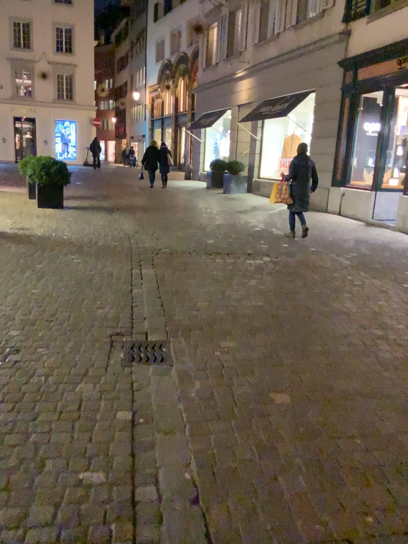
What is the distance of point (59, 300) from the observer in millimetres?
4036

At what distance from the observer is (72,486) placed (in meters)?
1.89

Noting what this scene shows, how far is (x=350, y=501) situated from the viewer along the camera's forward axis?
189cm

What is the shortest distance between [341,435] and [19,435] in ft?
5.06

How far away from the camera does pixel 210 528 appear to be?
1.73 metres

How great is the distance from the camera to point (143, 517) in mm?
1777

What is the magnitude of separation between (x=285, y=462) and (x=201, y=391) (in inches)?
28.7

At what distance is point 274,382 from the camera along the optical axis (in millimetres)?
2830

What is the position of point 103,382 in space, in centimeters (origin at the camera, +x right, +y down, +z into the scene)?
(-59, 64, 275)

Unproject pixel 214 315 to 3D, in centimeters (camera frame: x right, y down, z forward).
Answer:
(9, 37, 393)

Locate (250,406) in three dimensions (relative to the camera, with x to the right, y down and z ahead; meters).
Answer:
(0.25, 0.73, 2.55)

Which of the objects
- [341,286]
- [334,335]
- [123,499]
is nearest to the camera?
[123,499]

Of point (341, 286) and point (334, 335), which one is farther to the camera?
point (341, 286)

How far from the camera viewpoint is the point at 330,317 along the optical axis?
3.99 meters

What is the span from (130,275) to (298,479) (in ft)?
10.7

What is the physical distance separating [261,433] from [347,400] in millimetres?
646

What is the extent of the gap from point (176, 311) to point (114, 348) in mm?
904

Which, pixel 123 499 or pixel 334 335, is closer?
pixel 123 499

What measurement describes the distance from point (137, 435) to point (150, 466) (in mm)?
242

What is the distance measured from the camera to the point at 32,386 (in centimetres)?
264

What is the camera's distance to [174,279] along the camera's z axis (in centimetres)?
487

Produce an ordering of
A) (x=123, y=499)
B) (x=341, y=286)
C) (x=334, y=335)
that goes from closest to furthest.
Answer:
(x=123, y=499), (x=334, y=335), (x=341, y=286)
